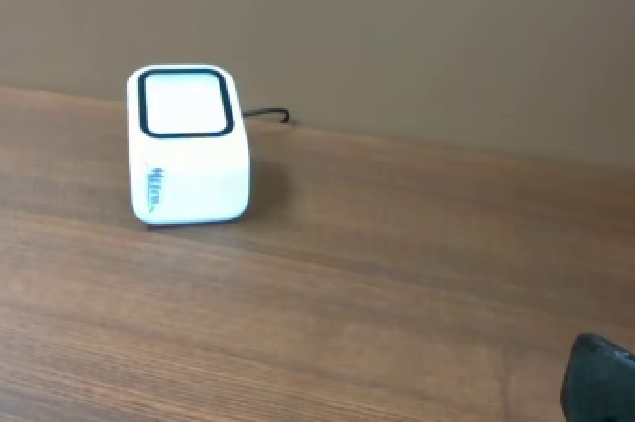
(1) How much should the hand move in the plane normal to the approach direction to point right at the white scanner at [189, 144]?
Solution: 6.4 cm left, then 11.8 cm down
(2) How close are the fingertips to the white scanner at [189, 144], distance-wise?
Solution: 36.0 cm
